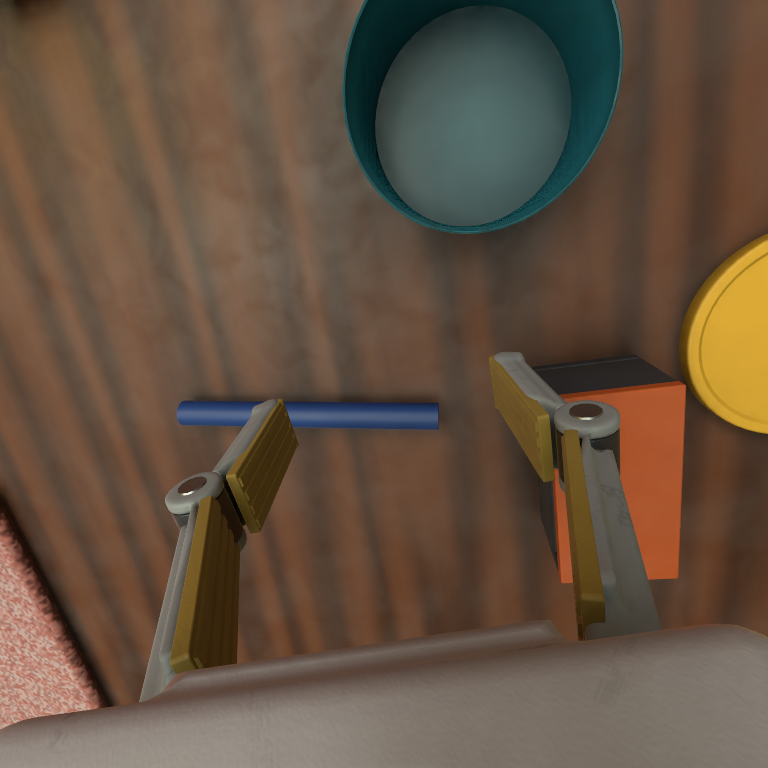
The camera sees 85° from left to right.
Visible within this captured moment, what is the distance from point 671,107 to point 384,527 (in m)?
0.271

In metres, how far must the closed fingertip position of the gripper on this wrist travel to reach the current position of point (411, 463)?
0.099

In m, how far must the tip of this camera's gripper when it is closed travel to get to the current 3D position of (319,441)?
0.108

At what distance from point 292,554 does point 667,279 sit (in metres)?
0.286

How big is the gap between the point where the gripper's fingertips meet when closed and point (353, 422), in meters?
0.074

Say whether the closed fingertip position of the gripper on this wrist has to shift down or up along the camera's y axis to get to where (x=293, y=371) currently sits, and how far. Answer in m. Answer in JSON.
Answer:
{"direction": "up", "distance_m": 0.021}

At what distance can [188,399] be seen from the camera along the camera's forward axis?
27.2 centimetres

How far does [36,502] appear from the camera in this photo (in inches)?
12.70

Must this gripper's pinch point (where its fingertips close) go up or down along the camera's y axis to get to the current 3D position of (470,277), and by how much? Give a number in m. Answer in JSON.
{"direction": "up", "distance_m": 0.070}

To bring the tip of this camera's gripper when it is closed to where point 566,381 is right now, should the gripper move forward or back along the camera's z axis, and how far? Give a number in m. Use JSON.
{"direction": "forward", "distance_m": 0.027}

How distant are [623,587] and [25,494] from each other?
1.328 feet

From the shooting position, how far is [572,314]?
22.0cm

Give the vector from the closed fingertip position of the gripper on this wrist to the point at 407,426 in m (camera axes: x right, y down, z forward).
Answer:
(0.011, 0.011, 0.067)

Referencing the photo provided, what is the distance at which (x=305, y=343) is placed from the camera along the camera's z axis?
0.247 metres

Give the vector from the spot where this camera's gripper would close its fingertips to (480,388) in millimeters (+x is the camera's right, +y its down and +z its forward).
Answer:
(53, -11, 69)

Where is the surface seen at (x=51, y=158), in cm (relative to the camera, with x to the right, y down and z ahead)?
(-18.6, -12.6, 23.4)

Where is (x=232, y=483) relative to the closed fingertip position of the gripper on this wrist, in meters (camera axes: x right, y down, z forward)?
(-0.050, 0.018, -0.039)

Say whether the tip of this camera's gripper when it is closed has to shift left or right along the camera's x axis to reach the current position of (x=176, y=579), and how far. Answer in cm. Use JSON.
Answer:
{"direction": "left", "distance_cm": 4.9}

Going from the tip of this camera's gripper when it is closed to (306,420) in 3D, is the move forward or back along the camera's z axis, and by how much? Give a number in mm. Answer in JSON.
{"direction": "forward", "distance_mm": 74}

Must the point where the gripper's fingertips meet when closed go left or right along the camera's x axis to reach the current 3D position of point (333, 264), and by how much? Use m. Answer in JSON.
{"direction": "left", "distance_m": 0.030}
